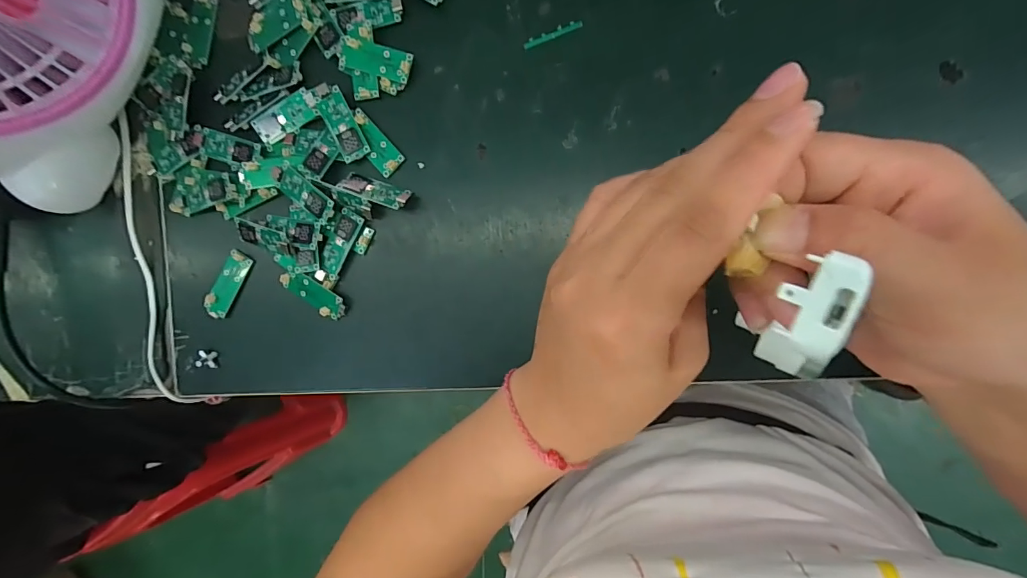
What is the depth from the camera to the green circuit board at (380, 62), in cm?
28.4
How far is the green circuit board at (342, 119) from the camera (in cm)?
28.7
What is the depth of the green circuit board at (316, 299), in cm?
30.0
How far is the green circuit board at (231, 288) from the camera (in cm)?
31.3
